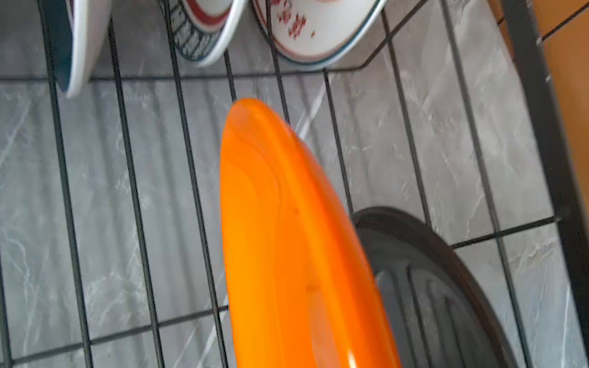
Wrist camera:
**Question:** I wonder if point (90, 39) is further away from the camera than point (41, 354).
**Answer:** no

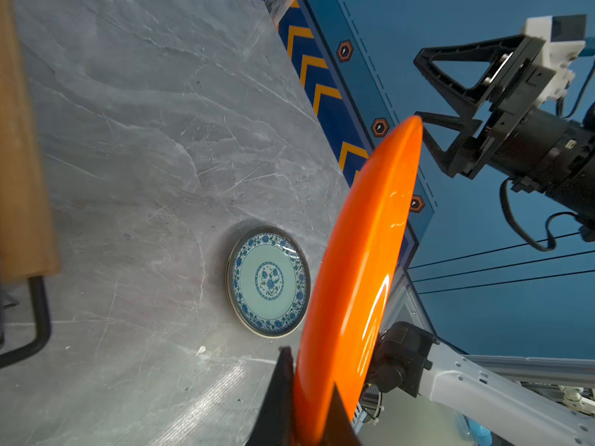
**Question:** I wonder if point (315, 262) is further away from the camera than point (53, 126).
**Answer:** yes

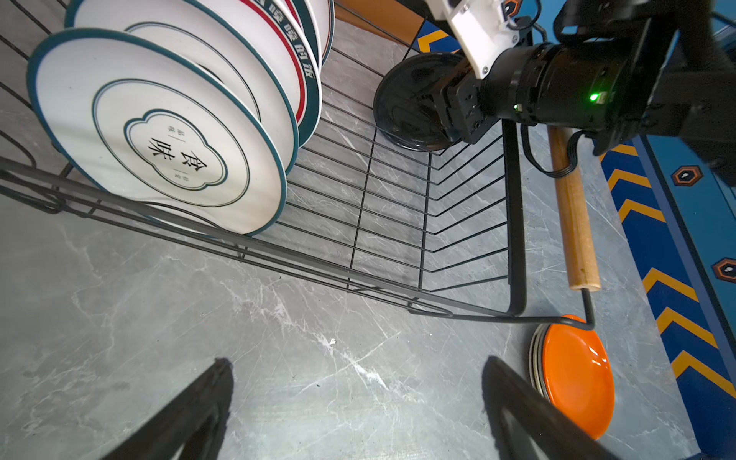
**Question:** I wonder if point (161, 160) is further away from the camera than point (504, 363).
**Answer:** yes

